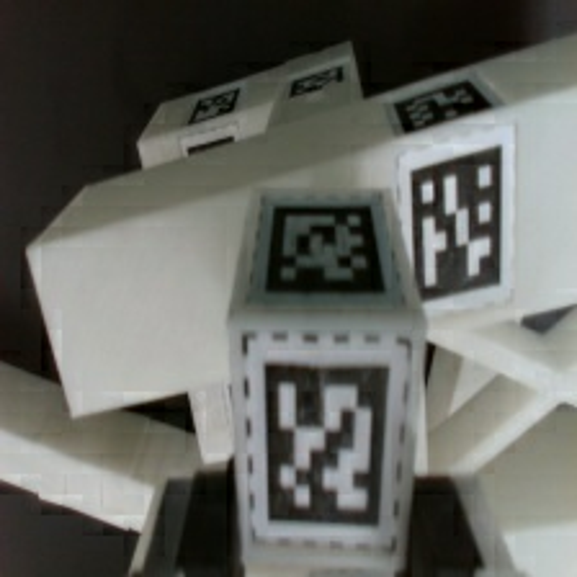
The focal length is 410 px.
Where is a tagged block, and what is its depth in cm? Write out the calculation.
Position in the image: (328, 331)
Opposite edges: (233, 379), (418, 379)
Apparent size = 418 − 233 = 185 px
Actual size ≈ 2.9 cm
Distance from the camera = focal length × actual size ÷ apparent size = 410 × 2.9 ÷ 185 = 6.4 cm
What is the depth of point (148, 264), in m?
0.103
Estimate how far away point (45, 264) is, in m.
0.105
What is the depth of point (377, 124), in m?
0.101
